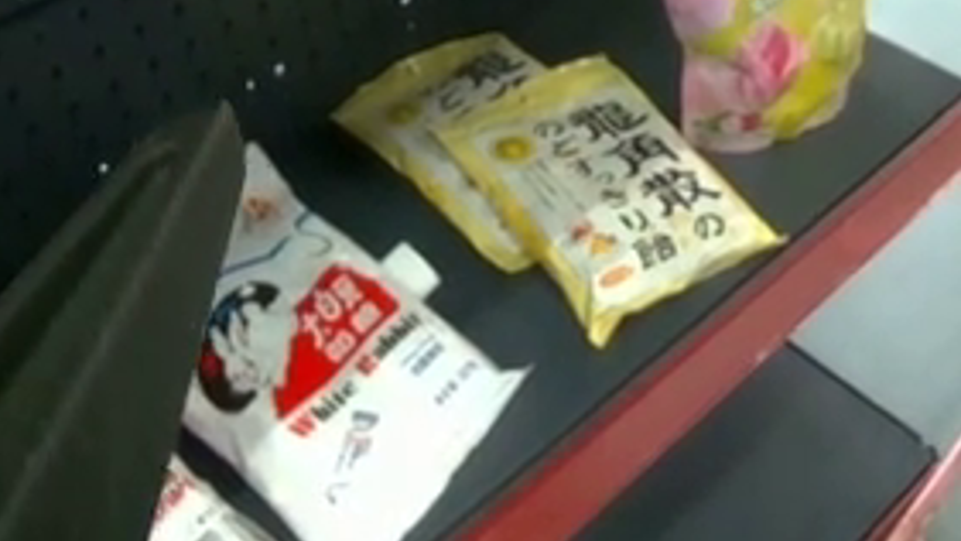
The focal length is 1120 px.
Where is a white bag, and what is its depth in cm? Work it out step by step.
Location: (343, 398)
Endpoints: (230, 461), (388, 272)
Apparent span = sqrt((388 - 230)^2 + (461 - 272)^2) = 246 px
True span ≈ 11.9 cm
Distance from the camera = focal length * true span / apparent span = 1120 * 11.9 / 246 = 54.2 cm
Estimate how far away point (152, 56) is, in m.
0.625
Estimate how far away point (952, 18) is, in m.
1.595
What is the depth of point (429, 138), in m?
0.685
